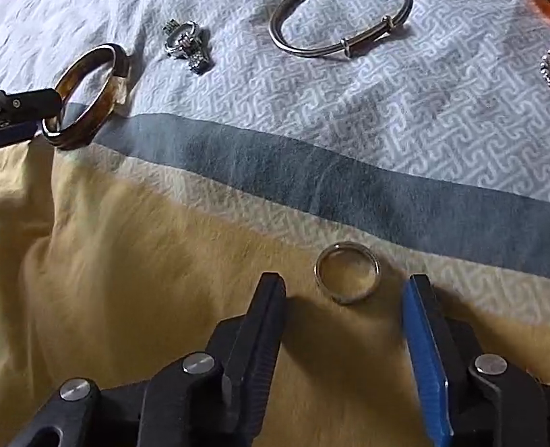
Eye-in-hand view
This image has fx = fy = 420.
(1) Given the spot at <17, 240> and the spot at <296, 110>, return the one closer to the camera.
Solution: spot at <296, 110>
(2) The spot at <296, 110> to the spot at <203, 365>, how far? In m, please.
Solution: 0.106
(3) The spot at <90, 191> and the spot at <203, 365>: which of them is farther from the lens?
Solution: spot at <90, 191>
